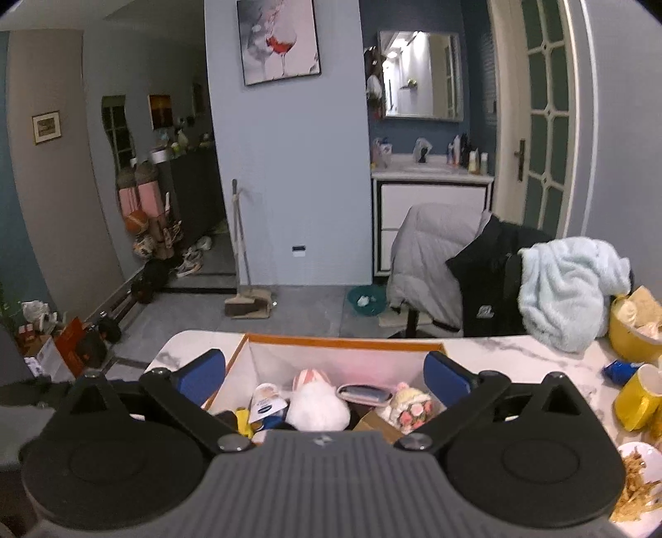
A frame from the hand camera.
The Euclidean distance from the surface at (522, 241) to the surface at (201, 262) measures 2.7 m.
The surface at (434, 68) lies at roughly 1.8 m from the camera.
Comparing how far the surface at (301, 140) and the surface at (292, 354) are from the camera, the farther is the surface at (301, 140).
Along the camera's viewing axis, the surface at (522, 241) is 0.7 m out.
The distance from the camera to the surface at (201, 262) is 2.8 m.
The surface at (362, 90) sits 1.5 m from the camera.
